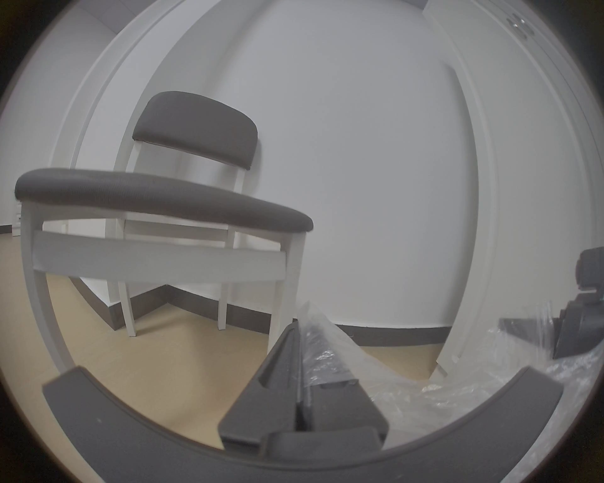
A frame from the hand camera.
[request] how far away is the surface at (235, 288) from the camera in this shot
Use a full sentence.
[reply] The surface at (235, 288) sits 22.6 inches from the camera.
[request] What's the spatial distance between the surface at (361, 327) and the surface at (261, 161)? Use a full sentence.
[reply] The vector from the surface at (361, 327) to the surface at (261, 161) has a length of 28.7 inches.
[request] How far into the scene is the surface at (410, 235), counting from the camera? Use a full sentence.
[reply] From the viewpoint of this photo, the surface at (410, 235) is 21.1 inches away.
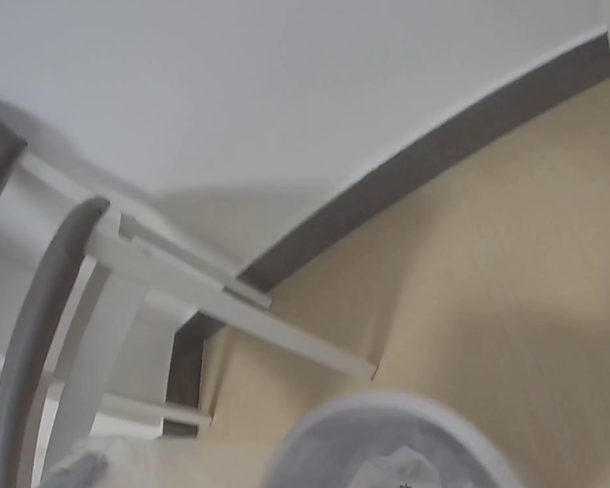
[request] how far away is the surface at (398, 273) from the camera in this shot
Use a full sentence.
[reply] The surface at (398, 273) sits 22.3 inches from the camera.
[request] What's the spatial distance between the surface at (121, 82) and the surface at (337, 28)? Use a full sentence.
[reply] The vector from the surface at (121, 82) to the surface at (337, 28) has a length of 12.9 inches.
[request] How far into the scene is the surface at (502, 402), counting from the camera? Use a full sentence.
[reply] From the viewpoint of this photo, the surface at (502, 402) is 12.6 inches away.
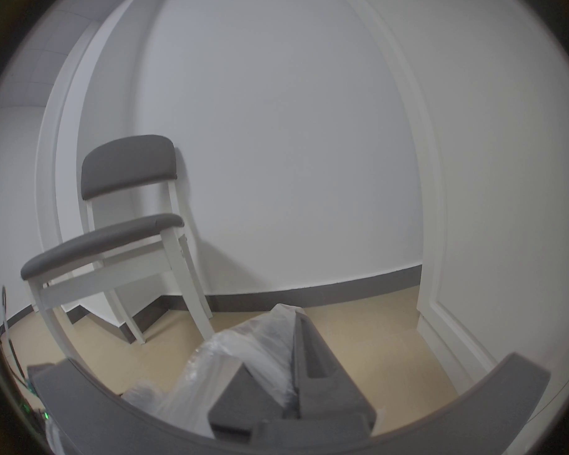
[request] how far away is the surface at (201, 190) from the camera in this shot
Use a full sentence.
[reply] The surface at (201, 190) sits 21.9 inches from the camera.
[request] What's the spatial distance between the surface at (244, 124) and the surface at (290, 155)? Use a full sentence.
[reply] The vector from the surface at (244, 124) to the surface at (290, 155) has a length of 7.9 inches.
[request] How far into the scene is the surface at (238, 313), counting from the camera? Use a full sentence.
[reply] From the viewpoint of this photo, the surface at (238, 313) is 24.6 inches away.
